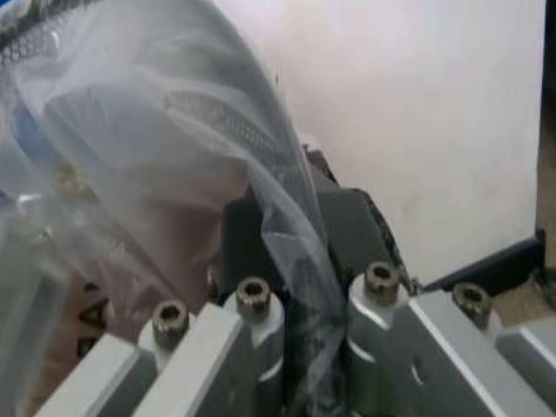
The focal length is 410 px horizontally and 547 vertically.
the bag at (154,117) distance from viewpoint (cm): 11.9
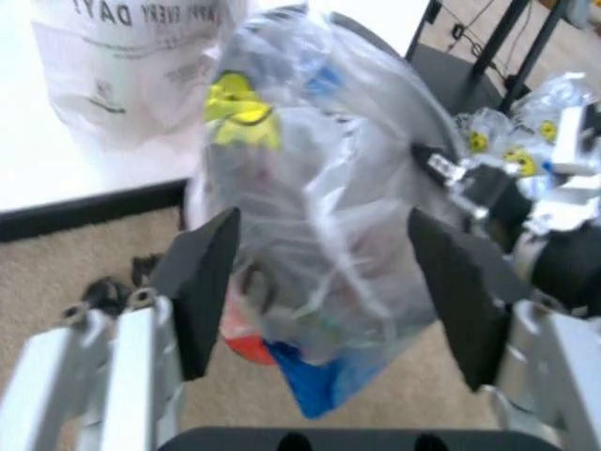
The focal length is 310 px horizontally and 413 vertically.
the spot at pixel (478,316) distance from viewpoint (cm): 9.7
